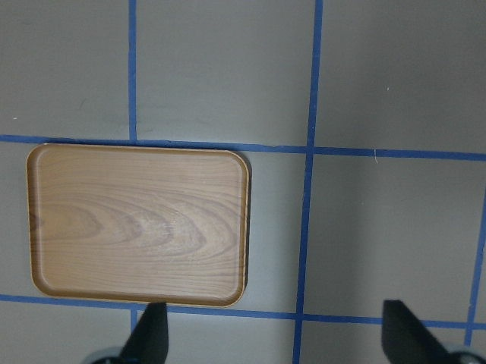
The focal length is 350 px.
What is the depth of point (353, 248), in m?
0.493
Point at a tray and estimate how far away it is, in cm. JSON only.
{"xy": [137, 224], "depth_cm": 50.1}
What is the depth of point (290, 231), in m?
0.494
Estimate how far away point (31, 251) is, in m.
0.508
